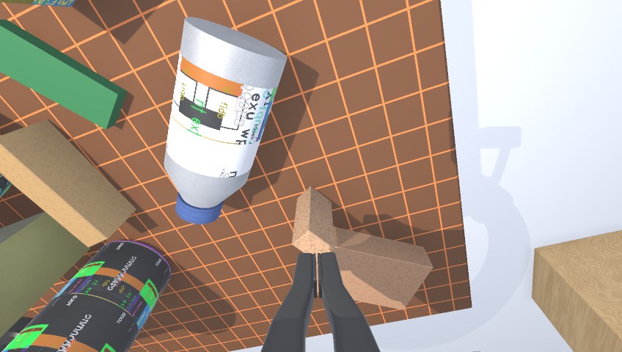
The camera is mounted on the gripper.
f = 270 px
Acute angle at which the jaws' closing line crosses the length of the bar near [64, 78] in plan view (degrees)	37
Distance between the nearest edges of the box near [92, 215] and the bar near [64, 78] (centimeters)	2
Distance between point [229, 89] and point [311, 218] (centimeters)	9
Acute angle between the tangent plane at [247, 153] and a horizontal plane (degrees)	60
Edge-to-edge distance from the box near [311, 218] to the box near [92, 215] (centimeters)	13
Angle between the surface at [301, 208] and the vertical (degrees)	0
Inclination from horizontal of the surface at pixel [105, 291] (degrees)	90
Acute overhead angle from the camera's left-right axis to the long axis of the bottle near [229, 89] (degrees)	68
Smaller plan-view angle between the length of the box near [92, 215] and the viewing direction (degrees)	29
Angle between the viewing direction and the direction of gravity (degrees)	30
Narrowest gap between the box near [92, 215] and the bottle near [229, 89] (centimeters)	6
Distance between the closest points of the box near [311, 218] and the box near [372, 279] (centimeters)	1
